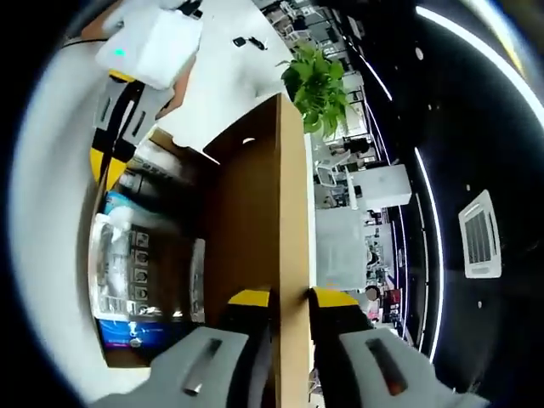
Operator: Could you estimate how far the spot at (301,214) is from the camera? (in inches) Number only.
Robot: 5.1
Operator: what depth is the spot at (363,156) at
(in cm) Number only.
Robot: 508.0
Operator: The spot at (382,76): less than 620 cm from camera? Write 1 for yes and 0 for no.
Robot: 1
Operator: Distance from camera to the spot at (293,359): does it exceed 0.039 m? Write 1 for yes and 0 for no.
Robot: 1
